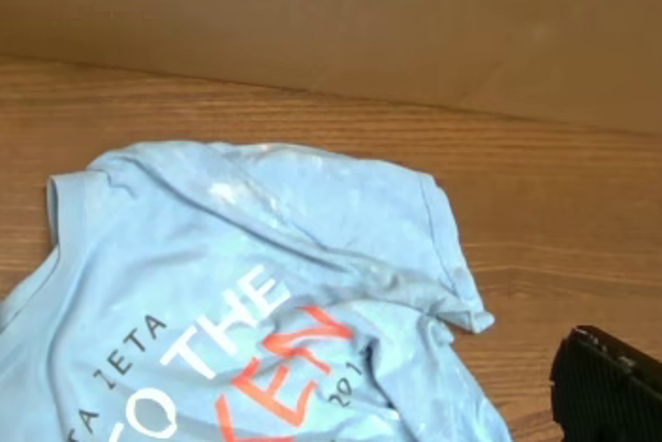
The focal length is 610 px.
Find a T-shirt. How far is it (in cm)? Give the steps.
Position in the image: (219, 335)
Edges: (0, 304), (482, 304)
Apparent size = 482 - 0 = 482 px
Real size: about 34.6 cm
Depth = focal length * real size / apparent size = 610 * 34.6 / 482 = 43.8 cm
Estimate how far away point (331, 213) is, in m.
0.477
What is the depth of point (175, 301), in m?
0.409
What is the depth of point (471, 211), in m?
0.530
